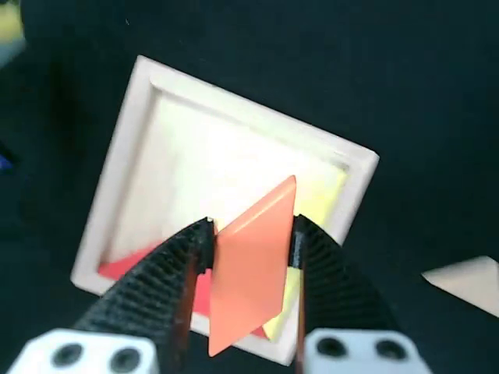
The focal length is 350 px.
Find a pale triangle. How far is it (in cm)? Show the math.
Position in the image: (468, 280)
Endpoints: (459, 298), (479, 256)
Size in pixels = √((479 − 459)² + (298 − 256)²) = 47 px
Real size ≈ 2.5 cm
Depth = focal length × real size / size in pixels = 350 × 2.5 / 47 = 18.6 cm
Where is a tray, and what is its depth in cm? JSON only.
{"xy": [148, 117], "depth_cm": 17.6}
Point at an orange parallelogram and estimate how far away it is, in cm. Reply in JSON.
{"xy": [249, 261], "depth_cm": 13.8}
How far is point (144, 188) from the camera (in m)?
0.182
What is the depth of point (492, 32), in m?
0.168
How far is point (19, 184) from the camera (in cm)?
18.9
